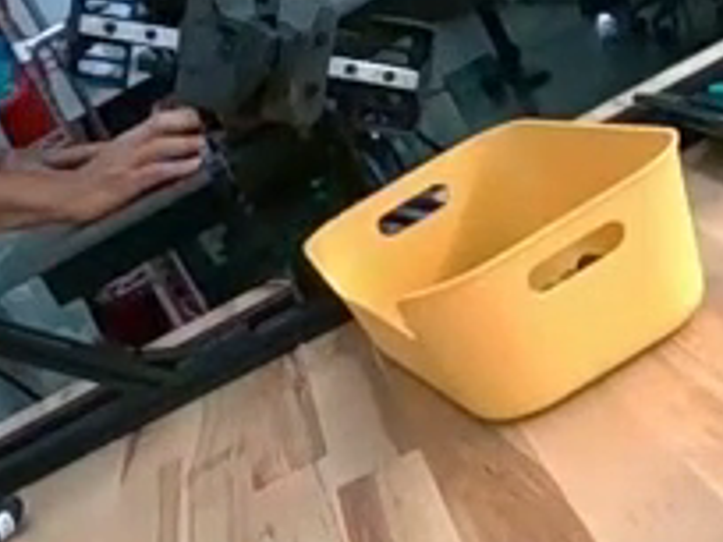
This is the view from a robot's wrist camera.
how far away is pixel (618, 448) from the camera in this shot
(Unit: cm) Roughly 47.1 cm from the viewpoint.
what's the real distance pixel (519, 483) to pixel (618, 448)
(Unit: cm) It comes to 4.1 cm.
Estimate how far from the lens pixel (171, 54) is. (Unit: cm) Roughly 58.8 cm from the viewpoint.
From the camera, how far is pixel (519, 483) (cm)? Approximately 47.7 cm.
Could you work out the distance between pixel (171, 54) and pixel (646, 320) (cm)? Just about 26.2 cm.
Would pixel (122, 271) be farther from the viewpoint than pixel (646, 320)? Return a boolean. true
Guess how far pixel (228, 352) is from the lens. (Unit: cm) Around 76.5 cm.
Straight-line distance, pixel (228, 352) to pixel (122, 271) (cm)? It comes to 46.1 cm.
